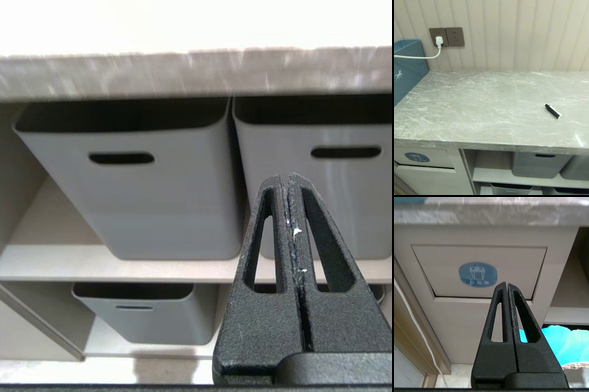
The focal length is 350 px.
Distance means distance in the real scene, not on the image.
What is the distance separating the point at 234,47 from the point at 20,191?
0.616m

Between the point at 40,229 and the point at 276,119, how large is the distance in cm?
52.8

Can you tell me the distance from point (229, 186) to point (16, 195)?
45.9 cm

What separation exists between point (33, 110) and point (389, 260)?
1.829 feet

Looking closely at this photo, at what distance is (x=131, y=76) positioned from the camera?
271mm

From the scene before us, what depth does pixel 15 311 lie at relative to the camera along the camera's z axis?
29.00 inches

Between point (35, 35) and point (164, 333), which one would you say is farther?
point (164, 333)

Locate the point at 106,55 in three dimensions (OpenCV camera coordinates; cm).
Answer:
(-6.2, -9.9, 26.2)

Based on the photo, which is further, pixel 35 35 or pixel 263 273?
pixel 263 273

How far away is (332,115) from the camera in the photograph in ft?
1.345

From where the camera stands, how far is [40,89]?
0.296m

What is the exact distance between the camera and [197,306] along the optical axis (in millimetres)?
736

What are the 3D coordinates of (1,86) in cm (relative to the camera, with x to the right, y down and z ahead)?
(-14.8, -8.5, 30.1)

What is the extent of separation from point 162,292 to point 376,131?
22.72 inches

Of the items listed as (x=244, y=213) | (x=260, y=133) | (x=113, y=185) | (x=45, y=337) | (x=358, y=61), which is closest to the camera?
(x=358, y=61)

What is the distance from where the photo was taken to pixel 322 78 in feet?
0.792

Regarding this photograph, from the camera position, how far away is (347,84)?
0.242m

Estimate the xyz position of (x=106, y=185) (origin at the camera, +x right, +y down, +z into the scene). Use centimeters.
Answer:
(-11.1, -1.4, 47.7)

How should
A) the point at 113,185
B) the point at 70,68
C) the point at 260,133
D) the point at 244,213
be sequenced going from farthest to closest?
the point at 244,213
the point at 113,185
the point at 260,133
the point at 70,68

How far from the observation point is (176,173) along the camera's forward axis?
438mm

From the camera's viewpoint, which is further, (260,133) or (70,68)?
(260,133)

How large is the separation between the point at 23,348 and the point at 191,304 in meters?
0.482

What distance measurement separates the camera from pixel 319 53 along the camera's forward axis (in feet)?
0.750
